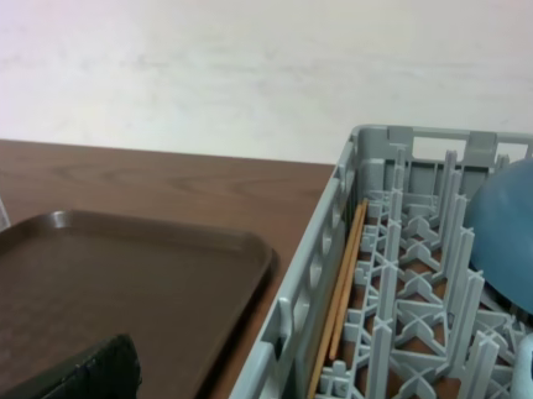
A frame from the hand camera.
[INFO] the brown tray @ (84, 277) offset left or right of the fingertips: Left: 235mm.
[INFO] fingertip advance needed to reach the brown tray: 254mm.
